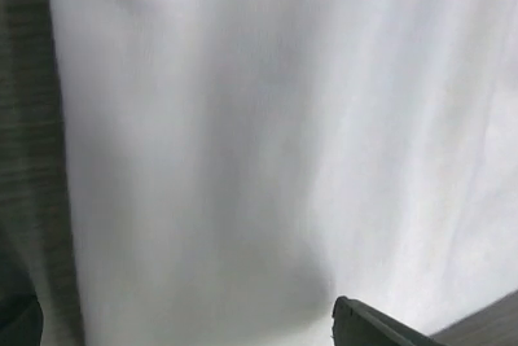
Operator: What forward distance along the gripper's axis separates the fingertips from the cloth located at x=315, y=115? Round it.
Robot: About 3 centimeters, forward only.
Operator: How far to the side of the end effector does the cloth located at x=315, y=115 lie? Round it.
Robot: For the cloth located at x=315, y=115: 3 centimeters to the right.
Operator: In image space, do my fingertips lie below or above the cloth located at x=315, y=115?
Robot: In the photo, the fingertips are below the cloth located at x=315, y=115.
